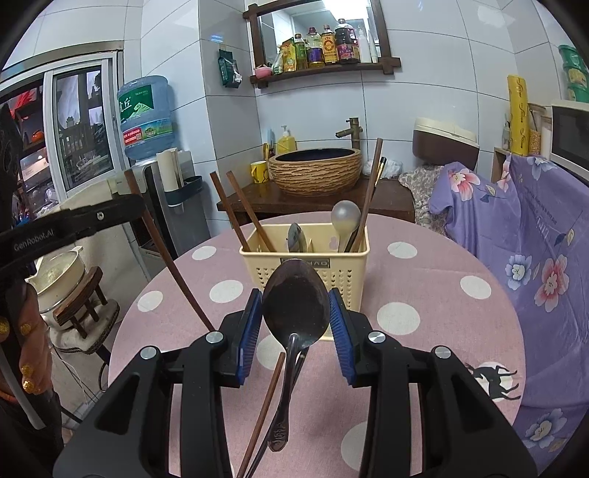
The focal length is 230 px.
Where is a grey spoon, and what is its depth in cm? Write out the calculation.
Pixel: (345, 216)
Endpoints: (334, 228), (359, 222)
Size in pixels = sqrt((359 - 334)^2 + (228 - 222)^2) = 26 px
Real size ≈ 3.2 cm
Distance = focal length * real size / size in pixels = 230 * 3.2 / 26 = 28.3 cm
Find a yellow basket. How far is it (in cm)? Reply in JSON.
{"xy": [342, 271], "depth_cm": 23.4}
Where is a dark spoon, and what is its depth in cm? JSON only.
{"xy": [297, 238], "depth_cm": 24.9}
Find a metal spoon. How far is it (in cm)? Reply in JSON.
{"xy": [296, 305], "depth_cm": 10.9}
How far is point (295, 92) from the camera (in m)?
1.019
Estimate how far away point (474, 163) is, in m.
0.674
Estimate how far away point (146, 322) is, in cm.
35.6
